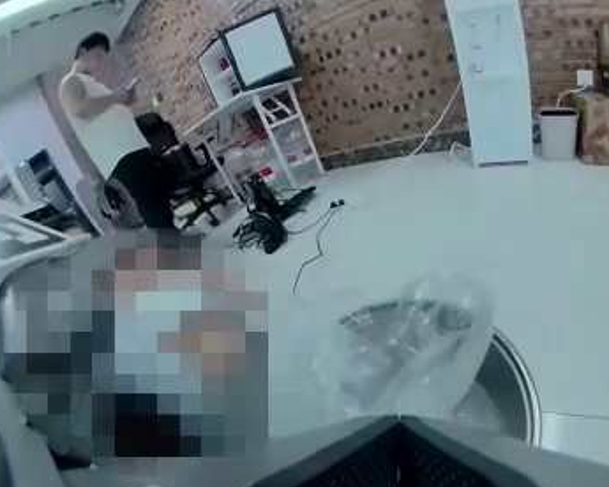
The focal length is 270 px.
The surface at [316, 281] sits 0.938m from the camera.
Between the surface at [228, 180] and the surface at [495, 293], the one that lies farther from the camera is the surface at [228, 180].
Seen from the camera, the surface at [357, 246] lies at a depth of 1.015m.
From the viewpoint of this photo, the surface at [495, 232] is 0.707m away.
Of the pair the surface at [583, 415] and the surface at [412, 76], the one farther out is the surface at [412, 76].
